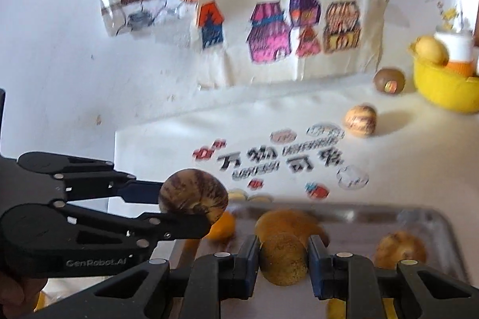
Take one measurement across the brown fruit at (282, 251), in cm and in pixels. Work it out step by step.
Physical span ≈ 2.4 cm
Opposite edges: (282, 233), (284, 285)
Span in the image = √((284 − 282)² + (285 − 233)²) = 52 px
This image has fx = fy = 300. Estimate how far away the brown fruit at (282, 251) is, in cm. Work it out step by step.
Depth = focal length × physical span / span in the image = 300 × 2.4 / 52 = 13.8 cm
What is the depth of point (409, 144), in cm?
44.3
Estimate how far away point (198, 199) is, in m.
0.204
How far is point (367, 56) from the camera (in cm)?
56.5
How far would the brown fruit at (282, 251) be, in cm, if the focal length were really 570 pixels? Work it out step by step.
Depth = focal length × physical span / span in the image = 570 × 2.4 / 52 = 26.3 cm
